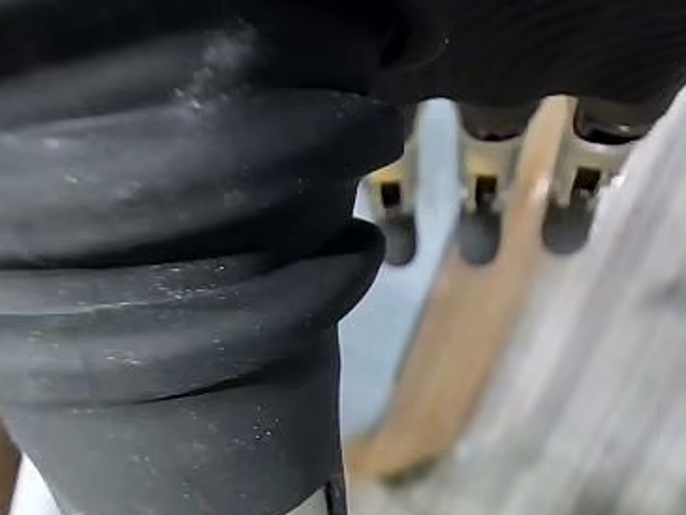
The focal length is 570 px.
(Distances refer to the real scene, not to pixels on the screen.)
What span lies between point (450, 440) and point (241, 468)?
0.66m

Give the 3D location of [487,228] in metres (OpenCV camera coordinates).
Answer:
(0.052, -0.010, 0.203)

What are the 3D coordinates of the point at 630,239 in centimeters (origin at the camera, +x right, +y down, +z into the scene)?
(29.3, -1.9, 56.2)

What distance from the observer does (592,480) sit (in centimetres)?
57.0

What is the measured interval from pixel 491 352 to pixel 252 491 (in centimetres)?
61.9

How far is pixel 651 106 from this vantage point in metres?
0.12

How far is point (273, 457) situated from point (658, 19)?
0.07 meters

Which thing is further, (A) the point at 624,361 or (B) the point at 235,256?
(A) the point at 624,361

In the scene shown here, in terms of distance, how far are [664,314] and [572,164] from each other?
1.580 feet

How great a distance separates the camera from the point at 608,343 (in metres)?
0.57

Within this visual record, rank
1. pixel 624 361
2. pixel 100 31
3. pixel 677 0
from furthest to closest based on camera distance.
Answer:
1. pixel 624 361
2. pixel 677 0
3. pixel 100 31

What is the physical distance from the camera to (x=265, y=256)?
0.06m

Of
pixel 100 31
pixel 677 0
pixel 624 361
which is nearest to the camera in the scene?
pixel 100 31

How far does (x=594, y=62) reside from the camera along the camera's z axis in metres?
0.08

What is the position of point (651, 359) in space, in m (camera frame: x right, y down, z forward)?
(0.311, 0.103, 0.542)

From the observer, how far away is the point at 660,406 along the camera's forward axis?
534mm

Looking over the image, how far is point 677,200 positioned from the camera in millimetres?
537

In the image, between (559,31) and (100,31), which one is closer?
(100,31)

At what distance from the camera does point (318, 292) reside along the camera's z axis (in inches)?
2.41

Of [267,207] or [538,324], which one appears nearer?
[267,207]

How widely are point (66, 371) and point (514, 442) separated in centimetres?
64.6

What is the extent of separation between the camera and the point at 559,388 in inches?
23.52
